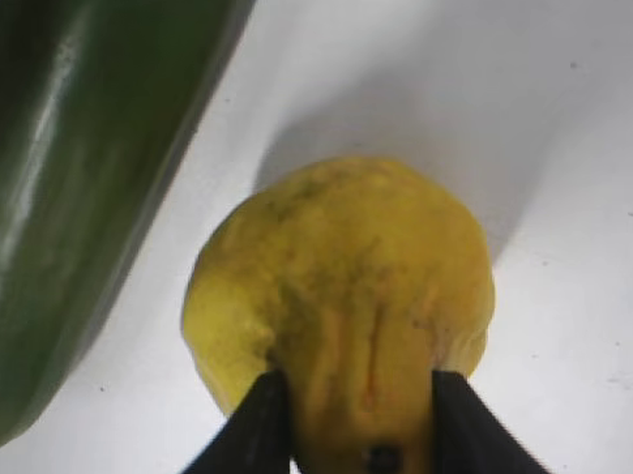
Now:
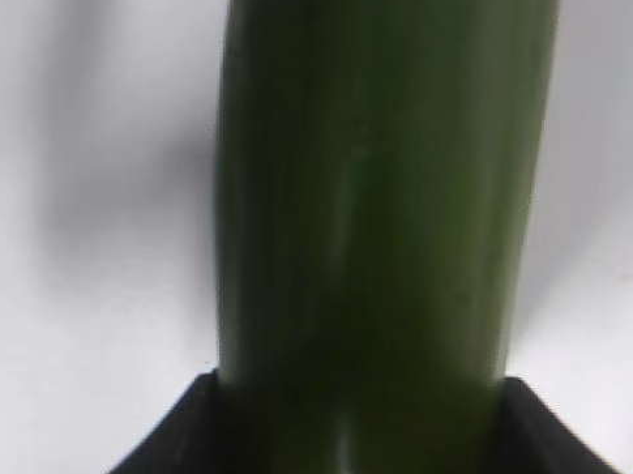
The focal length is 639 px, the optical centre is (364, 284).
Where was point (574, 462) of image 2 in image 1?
on the gripper
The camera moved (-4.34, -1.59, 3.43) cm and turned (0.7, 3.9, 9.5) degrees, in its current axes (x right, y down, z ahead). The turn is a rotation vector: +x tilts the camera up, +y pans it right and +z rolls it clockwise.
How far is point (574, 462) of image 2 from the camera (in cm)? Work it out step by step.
Same point in image 1: it moves with the camera, so can't triangulate
Estimated depth ≈ 8.6 cm
